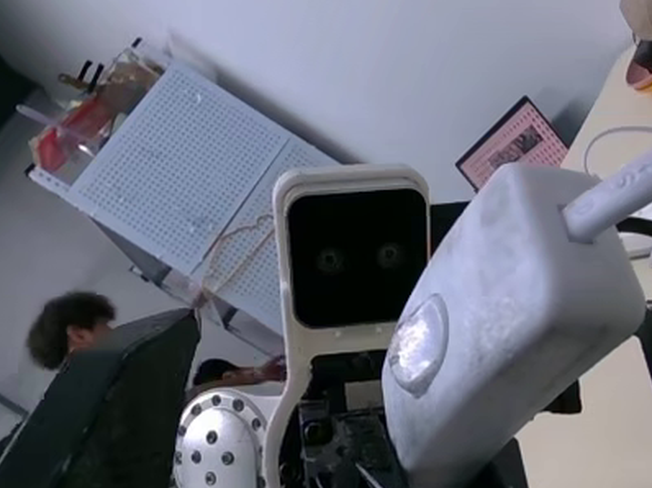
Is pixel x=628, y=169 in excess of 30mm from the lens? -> yes
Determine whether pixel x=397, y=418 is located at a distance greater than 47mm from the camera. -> yes
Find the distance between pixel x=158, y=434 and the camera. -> 83mm
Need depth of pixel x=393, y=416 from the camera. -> 95mm
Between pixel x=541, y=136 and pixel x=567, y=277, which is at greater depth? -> pixel x=541, y=136
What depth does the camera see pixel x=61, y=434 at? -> 64mm
